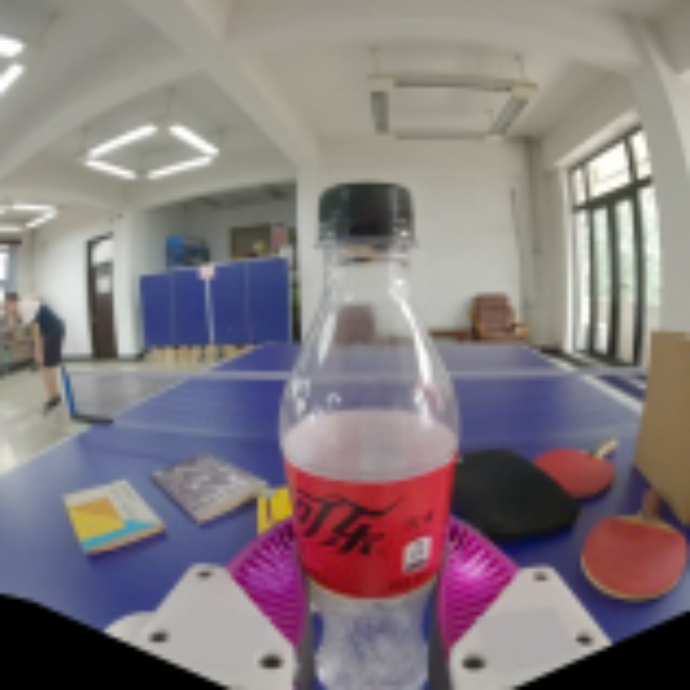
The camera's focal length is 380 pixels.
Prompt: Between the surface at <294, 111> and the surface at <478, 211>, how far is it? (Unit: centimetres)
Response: Approx. 322.5 centimetres.

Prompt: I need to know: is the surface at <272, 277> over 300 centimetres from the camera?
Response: Yes.

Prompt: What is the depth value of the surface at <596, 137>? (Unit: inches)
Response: Approx. 130.4 inches.

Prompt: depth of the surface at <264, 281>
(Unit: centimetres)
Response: Approx. 614.1 centimetres.

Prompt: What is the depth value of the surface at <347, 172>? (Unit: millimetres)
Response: Approx. 5804 millimetres.

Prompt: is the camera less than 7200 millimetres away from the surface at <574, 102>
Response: Yes.

